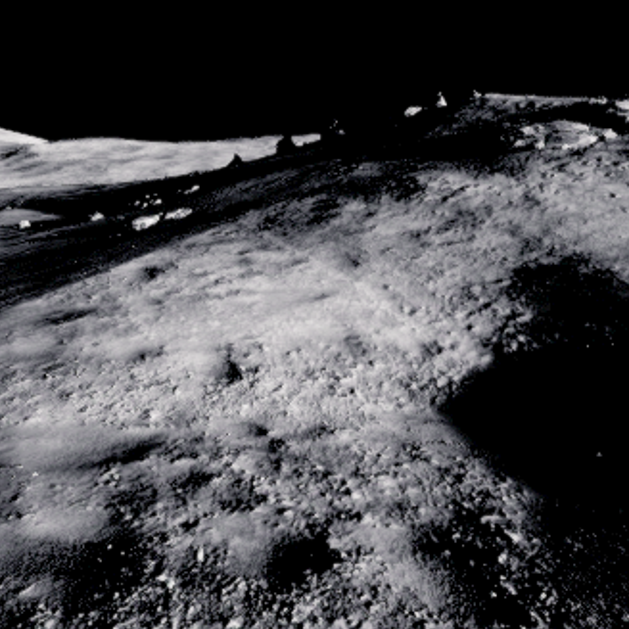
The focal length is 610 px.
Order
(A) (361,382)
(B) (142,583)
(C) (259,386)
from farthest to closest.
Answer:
(A) (361,382) → (C) (259,386) → (B) (142,583)

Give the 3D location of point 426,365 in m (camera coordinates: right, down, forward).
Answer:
(1.43, 0.67, 8.67)

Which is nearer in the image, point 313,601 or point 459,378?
point 313,601

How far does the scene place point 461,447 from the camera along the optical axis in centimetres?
627

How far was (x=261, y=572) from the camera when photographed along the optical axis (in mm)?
3529

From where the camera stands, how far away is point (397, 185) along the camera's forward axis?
19.8 m

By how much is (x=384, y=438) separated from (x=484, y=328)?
14.5 feet

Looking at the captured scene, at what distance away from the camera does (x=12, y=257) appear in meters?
17.5

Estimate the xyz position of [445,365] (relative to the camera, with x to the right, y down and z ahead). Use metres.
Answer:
(1.70, 0.68, 8.82)

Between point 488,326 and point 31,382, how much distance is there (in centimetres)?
694

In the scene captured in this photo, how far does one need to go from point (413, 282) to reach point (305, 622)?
8893 mm

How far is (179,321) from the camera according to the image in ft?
28.1

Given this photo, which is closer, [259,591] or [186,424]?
[259,591]

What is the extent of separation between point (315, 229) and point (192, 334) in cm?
757

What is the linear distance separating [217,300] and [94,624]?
7.16m

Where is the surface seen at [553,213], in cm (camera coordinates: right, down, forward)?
(556, -244, 1607)

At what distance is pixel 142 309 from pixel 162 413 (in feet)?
10.8

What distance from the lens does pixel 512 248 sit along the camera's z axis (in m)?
13.8

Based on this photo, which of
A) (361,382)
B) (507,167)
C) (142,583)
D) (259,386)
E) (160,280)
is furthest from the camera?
(507,167)

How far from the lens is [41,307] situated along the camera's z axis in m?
8.70

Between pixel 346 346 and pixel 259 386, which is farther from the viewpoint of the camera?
pixel 346 346

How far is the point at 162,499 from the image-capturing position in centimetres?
423

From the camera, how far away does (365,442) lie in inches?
239
